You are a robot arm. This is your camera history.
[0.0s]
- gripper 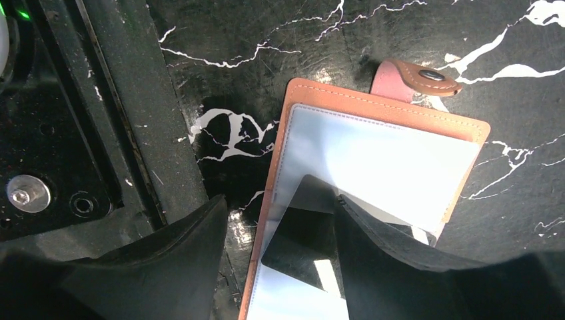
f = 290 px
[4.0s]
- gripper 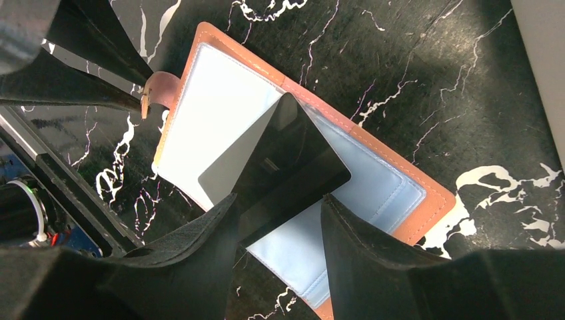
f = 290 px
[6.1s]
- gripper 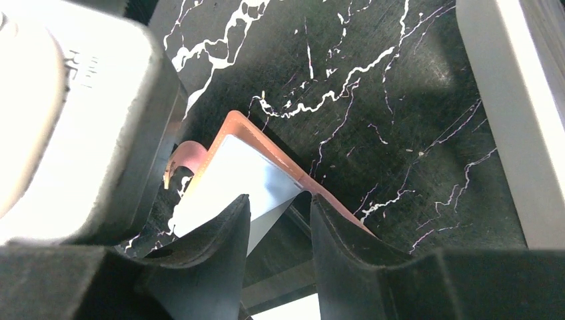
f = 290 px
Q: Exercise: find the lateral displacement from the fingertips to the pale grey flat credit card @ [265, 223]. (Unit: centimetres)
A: Measured sideways from the fingers, the position of the pale grey flat credit card @ [265, 223] is 0.9 centimetres left.
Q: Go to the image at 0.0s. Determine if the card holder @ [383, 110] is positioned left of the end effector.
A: no
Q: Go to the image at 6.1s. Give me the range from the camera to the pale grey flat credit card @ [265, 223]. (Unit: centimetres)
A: The z-distance from the camera to the pale grey flat credit card @ [265, 223] is 18.7 centimetres.
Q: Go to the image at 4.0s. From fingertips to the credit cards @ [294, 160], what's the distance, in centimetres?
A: Distance from the claw tips to the credit cards @ [294, 160] is estimated at 2.3 centimetres.
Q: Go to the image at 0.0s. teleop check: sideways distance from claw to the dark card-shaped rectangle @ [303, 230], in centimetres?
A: For the fingers to line up with the dark card-shaped rectangle @ [303, 230], the hand should shift 1.3 centimetres right.
